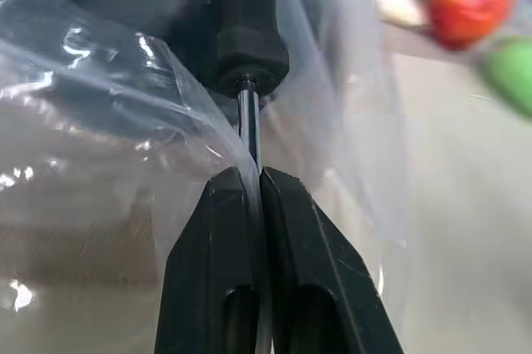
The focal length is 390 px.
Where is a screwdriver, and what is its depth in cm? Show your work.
Position in the image: (249, 67)
Edge pixels: (216, 48), (285, 48)
Size in pixels = 285 - 216 = 69 px
True size ≈ 2.1 cm
Depth = focal length × true size / size in pixels = 390 × 2.1 / 69 = 11.9 cm
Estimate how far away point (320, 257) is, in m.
0.07
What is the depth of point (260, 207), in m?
0.09
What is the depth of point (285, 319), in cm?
6.6
